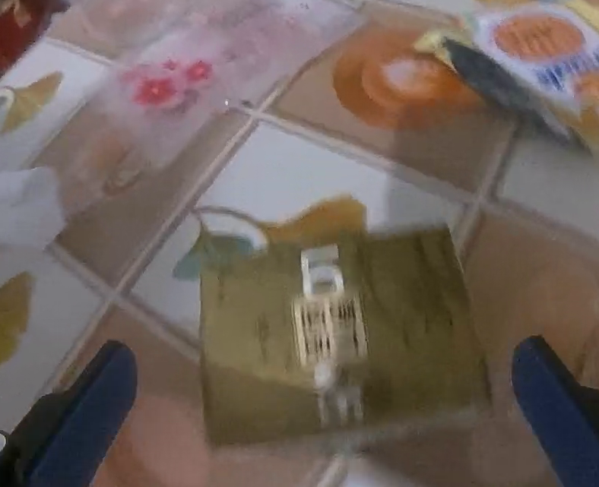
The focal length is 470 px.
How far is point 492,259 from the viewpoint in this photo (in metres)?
0.170

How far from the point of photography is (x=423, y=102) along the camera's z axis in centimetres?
21.3

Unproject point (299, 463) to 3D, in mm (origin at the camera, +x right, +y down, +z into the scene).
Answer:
(-1, 76, 150)

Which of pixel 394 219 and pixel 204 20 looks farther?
pixel 204 20

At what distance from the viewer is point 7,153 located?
10.14 inches

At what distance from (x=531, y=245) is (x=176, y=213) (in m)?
0.154

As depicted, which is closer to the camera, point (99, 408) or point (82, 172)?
point (99, 408)

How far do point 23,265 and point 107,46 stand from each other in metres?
0.171

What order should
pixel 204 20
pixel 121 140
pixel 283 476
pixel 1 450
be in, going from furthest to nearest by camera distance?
pixel 204 20 > pixel 121 140 > pixel 283 476 > pixel 1 450

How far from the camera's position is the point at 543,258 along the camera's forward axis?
0.166 m

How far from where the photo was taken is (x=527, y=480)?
131 mm

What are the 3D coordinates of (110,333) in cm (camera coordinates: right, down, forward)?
(-8.1, 3.9, 18.7)

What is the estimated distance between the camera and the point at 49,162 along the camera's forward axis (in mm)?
245

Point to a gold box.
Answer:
(340, 326)

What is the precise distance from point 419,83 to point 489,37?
0.044 metres

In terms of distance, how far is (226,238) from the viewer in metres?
0.198

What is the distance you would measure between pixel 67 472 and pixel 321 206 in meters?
0.148

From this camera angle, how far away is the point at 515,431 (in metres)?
0.140
